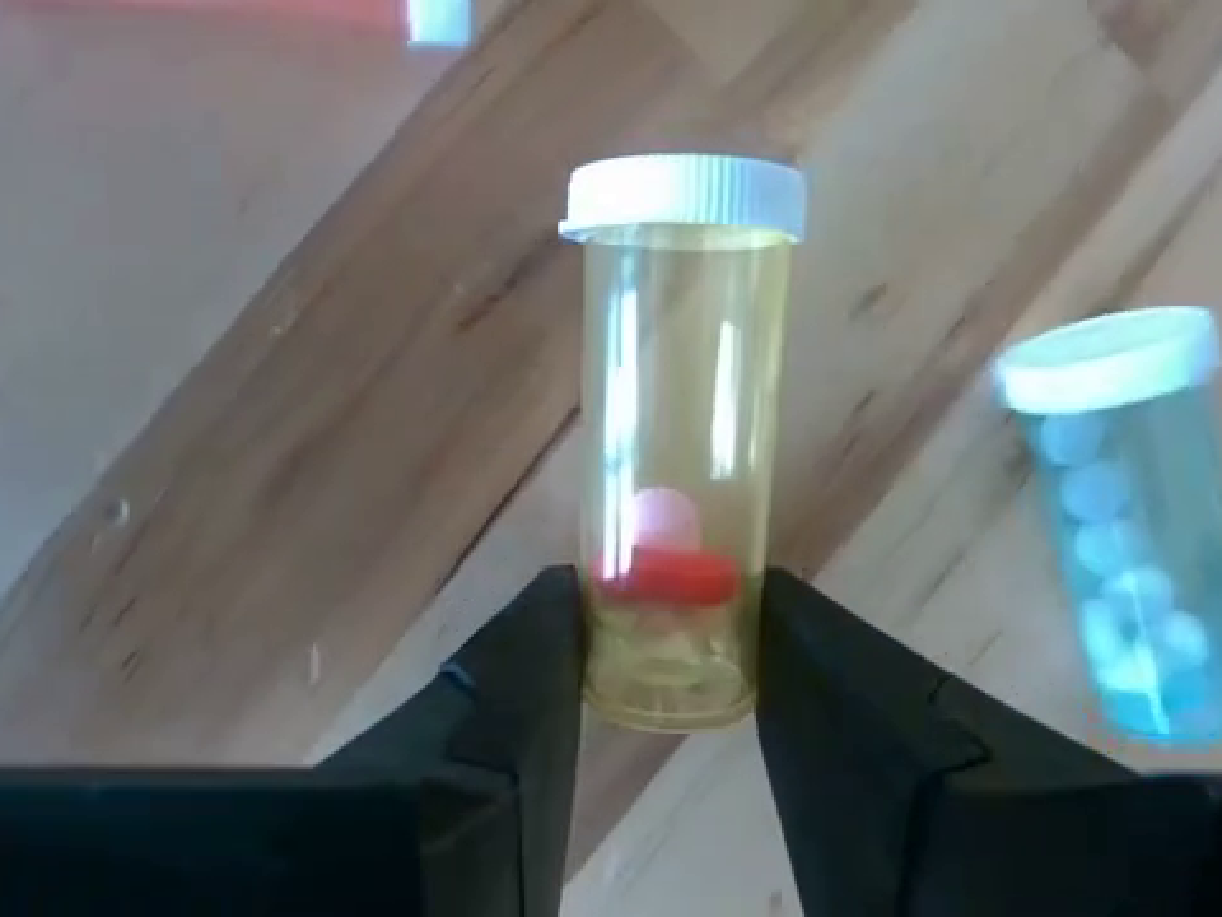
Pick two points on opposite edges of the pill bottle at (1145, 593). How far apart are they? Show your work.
Actual size: about 6.7 cm
Edge pixels: (1100, 318), (1171, 745)
Size in pixels = sqrt((1171 - 1100)^2 + (745 - 318)^2) = 433 px
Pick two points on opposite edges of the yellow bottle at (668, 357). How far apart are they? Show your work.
Actual size: about 6.5 cm
Edge pixels: (631, 724), (689, 154)
Size in pixels = sqrt((689 - 631)^2 + (724 - 154)^2) = 573 px
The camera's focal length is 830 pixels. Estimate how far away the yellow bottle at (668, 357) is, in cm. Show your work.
Distance = focal length * actual size / size in pixels = 830 * 6.5 / 573 = 9.4 cm
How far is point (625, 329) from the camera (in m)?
0.095
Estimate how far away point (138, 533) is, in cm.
10.9
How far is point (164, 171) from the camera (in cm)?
10.3
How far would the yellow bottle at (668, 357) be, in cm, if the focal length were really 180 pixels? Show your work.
Distance = focal length * actual size / size in pixels = 180 * 6.5 / 573 = 2.0 cm
